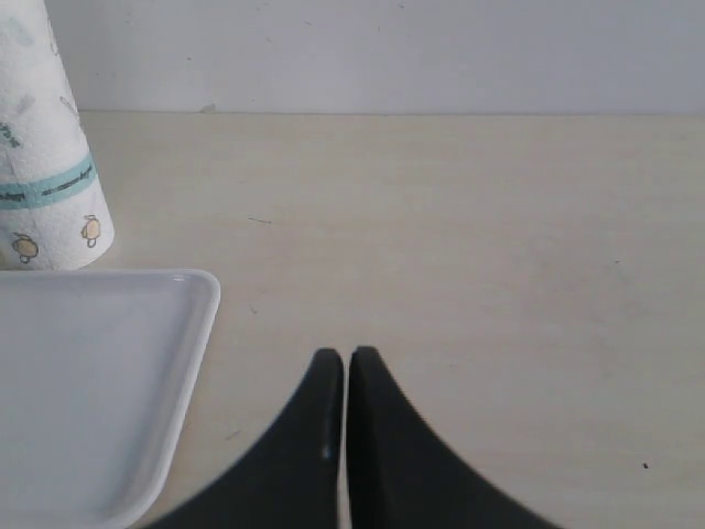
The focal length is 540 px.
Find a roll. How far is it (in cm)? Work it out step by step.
Pixel: (55, 217)
Endpoints: (57, 45), (57, 269)
Size in pixels = 269 - 45 = 224 px
Actual size ≈ 16.2 cm
Distance = focal length × actual size / size in pixels = 540 × 16.2 / 224 = 39.1 cm
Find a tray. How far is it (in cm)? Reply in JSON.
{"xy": [101, 347], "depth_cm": 35.7}
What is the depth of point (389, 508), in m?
0.062
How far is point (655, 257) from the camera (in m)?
0.425
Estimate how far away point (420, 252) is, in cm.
43.6
